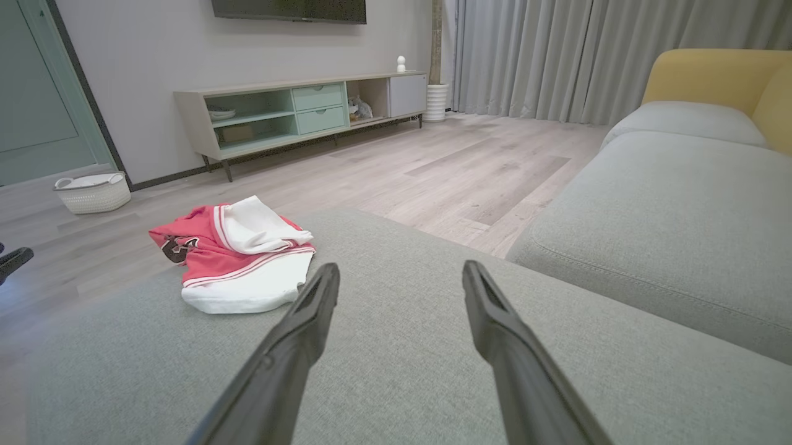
Operator: What's the range from the camera to the yellow backrest?
Robot: Approximately 184 cm.
Operator: The garment or the low TV cabinet: which one is nearer the camera?
Robot: The garment.
Operator: would the white basket be more than 35 cm across
Robot: No.
Operator: Need depth of the white basket from the camera.
Robot: Approximately 151 cm.
